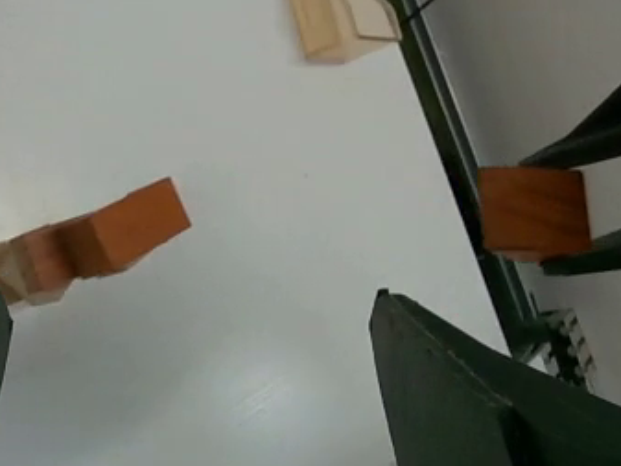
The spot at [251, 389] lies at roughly 55 centimetres from the camera.
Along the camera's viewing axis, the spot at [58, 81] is 47 centimetres out.
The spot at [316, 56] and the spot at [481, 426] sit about 65 centimetres from each other.
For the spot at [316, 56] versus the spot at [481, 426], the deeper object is the spot at [316, 56].
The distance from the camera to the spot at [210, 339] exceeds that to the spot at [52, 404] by 11 centimetres.
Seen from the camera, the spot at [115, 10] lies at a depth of 53 centimetres.
